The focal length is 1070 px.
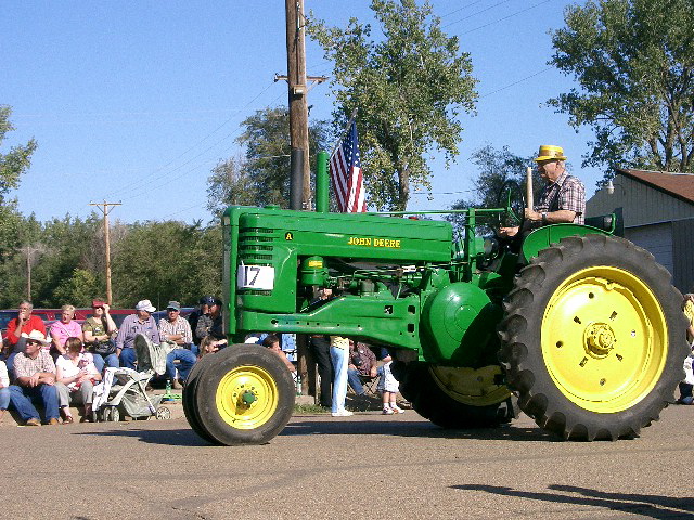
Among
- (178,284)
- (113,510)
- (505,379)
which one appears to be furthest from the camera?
(178,284)

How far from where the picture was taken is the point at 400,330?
9.18 metres

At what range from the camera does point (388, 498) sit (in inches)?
236

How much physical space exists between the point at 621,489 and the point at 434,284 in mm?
3569

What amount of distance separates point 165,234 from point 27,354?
62.8 m

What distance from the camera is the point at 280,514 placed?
561cm

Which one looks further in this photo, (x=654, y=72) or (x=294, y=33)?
(x=654, y=72)

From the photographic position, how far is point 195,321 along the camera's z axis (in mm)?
18875

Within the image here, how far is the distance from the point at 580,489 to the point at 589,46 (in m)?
46.8

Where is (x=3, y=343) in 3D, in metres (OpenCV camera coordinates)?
(-5.08, 1.24, 15.87)

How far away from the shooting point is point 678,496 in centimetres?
594

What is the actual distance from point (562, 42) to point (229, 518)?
48.1 meters

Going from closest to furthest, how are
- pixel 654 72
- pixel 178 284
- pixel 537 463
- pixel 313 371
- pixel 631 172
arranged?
1. pixel 537 463
2. pixel 313 371
3. pixel 631 172
4. pixel 654 72
5. pixel 178 284

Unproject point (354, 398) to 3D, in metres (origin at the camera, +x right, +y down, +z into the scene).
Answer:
(0.11, 2.20, 17.09)

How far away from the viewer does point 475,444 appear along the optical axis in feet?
28.4

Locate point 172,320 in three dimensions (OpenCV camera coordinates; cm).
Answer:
(-284, 98, 1750)

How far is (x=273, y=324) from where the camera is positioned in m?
8.91

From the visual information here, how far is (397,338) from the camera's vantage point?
30.1ft

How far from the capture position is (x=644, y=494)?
6.02 m

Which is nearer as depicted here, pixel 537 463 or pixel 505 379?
pixel 537 463

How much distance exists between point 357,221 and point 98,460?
2972 millimetres

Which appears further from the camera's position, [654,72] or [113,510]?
[654,72]

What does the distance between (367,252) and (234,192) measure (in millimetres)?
59557
